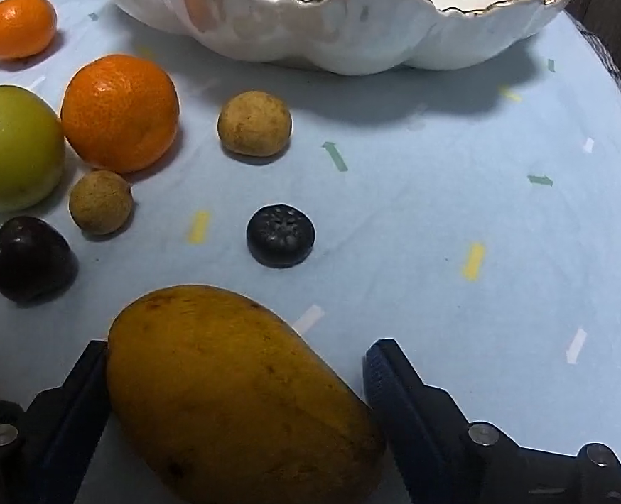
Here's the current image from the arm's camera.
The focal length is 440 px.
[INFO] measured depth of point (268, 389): 8.9 cm
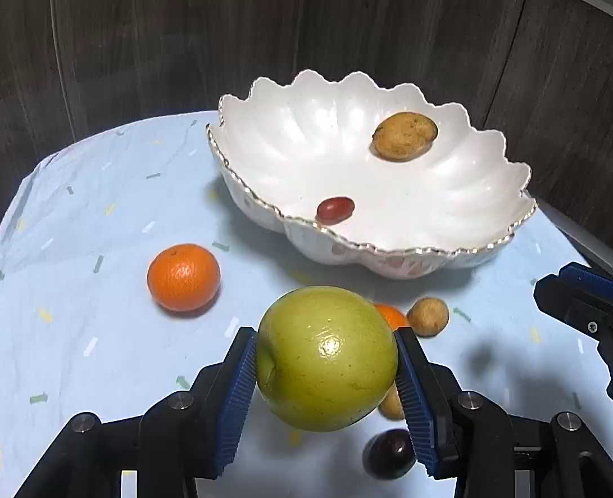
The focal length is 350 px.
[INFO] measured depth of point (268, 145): 33.0 cm
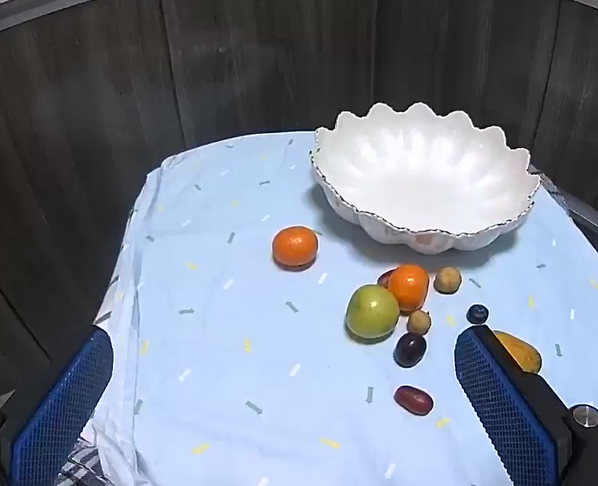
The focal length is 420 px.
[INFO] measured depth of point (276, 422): 31.3 cm
